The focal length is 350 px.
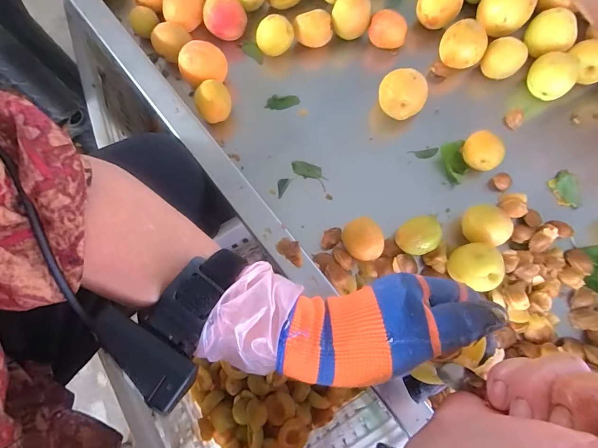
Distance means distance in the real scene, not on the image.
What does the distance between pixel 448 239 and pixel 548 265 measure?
0.094 meters

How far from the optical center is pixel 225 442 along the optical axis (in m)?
0.556

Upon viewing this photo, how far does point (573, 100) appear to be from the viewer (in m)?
0.412

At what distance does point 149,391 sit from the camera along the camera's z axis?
199 mm

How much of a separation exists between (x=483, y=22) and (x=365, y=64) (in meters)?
0.133

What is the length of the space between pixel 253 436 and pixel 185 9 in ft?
1.910

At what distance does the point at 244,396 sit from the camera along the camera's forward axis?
0.558m

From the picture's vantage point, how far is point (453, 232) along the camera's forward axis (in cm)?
35.7

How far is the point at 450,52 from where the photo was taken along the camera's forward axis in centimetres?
37.8

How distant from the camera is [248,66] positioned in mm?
416

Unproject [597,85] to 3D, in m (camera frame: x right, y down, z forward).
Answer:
(0.335, -0.156, 0.394)

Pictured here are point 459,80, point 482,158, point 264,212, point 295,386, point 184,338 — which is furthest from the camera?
point 295,386

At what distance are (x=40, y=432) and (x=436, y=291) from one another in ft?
0.999

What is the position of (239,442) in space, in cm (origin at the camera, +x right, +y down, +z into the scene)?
(-9.3, 34.0, 54.7)

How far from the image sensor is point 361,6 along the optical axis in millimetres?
383

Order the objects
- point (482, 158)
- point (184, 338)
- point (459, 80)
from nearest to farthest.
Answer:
point (184, 338), point (482, 158), point (459, 80)

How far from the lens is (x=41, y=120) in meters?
0.204

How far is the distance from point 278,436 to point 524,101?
557 millimetres

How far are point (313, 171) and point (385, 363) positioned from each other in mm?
226

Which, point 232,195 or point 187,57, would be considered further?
point 187,57

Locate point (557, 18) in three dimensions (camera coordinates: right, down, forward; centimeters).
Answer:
(27.4, -21.9, 37.3)

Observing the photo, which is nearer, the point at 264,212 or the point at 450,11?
the point at 264,212

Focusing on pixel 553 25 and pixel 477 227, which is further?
pixel 553 25
